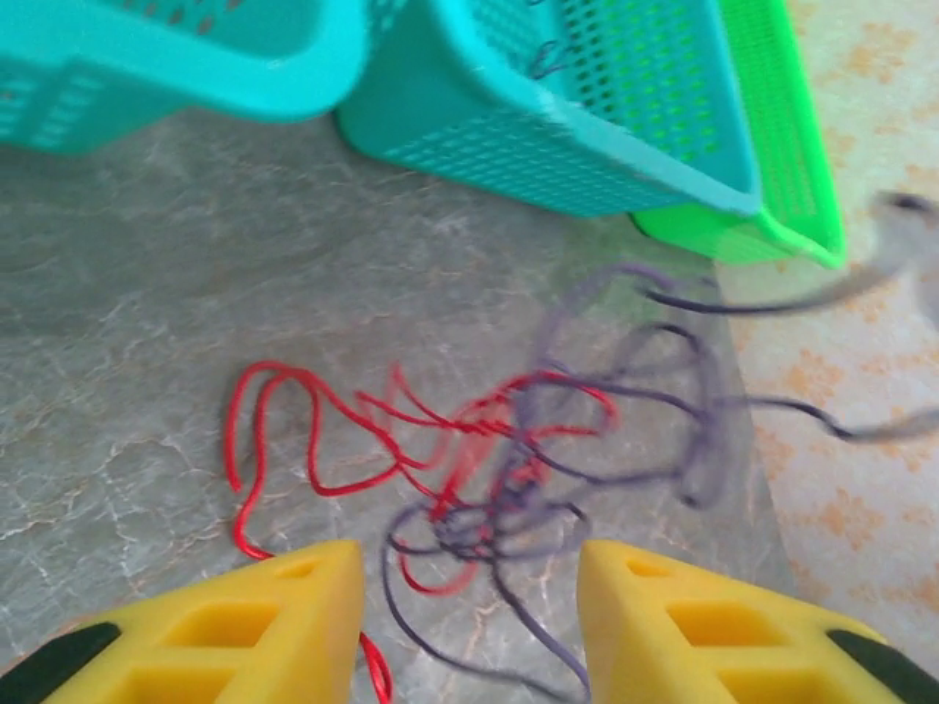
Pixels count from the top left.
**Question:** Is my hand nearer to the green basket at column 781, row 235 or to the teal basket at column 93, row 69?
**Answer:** the teal basket

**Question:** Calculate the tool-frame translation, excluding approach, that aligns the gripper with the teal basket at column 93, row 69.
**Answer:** left: 0.065 m, then up: 0.073 m

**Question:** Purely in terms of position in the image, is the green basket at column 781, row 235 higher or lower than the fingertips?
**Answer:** higher

